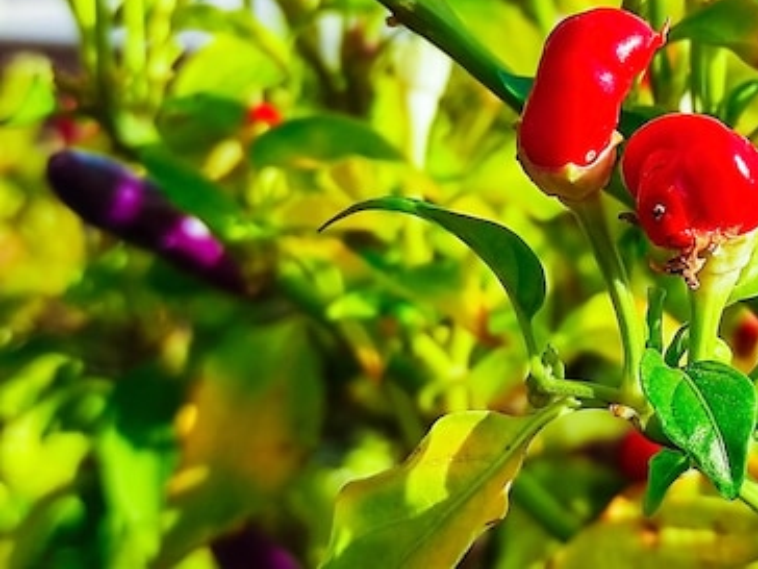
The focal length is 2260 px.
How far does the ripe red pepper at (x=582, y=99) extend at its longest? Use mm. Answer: 21 millimeters
